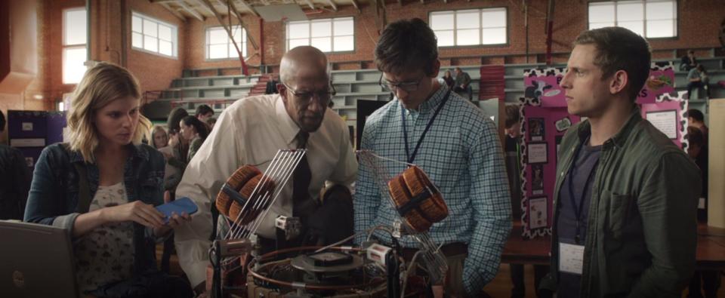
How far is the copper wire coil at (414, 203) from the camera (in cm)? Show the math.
Edge pixels: (397, 174), (432, 225)
Actual size ~ 11.8 cm
Apparent size = sqrt((432 - 397)**2 + (225 - 174)**2) = 62 px
Focal length ~ 510 px
Distance = focal length * actual size / apparent size = 510 * 11.8 / 62 = 97.1 cm
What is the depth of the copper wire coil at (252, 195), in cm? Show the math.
Edge pixels: (270, 177), (234, 223)
Actual size ~ 11.6 cm
Apparent size = sqrt((270 - 234)**2 + (223 - 177)**2) = 58 px
Distance = focal length * actual size / apparent size = 510 * 11.6 / 58 = 102.0 cm
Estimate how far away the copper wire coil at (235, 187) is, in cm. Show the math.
Edge pixels: (253, 165), (221, 213)
Actual size ~ 11.8 cm
Apparent size = sqrt((253 - 221)**2 + (213 - 165)**2) = 58 px
Distance = focal length * actual size / apparent size = 510 * 11.8 / 58 = 103.8 cm
